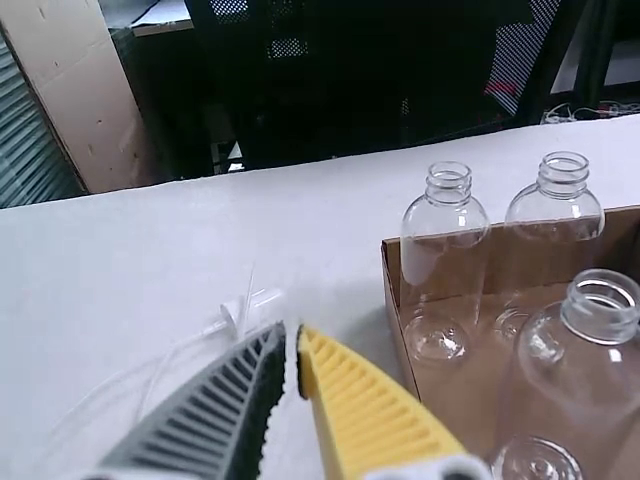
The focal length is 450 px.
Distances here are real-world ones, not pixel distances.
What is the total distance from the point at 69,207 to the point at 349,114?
15.08 inches

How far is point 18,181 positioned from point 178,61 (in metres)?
0.822

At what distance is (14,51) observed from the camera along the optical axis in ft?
2.994

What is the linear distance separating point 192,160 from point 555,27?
1.630 metres

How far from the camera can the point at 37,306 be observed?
344 mm

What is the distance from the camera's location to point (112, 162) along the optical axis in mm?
1263

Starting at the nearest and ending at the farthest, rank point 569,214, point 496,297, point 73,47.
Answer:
1. point 569,214
2. point 496,297
3. point 73,47

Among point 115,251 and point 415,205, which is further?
point 115,251

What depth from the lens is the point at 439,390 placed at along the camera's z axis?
24.6 centimetres

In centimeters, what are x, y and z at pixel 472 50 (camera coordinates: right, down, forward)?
(19.3, -24.4, 58.0)

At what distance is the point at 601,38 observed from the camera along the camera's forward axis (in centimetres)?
215.4

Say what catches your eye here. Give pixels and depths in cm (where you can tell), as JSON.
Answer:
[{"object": "bottle", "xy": [446, 215], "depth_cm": 20.8}, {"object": "box wall", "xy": [394, 290]}]

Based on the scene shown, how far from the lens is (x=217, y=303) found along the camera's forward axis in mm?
324

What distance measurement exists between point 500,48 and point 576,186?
457 millimetres

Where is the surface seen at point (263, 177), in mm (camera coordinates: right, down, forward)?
(-60, -65, 464)

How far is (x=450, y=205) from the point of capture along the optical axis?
207mm

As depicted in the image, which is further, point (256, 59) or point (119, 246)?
point (256, 59)

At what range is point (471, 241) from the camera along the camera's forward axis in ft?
0.696
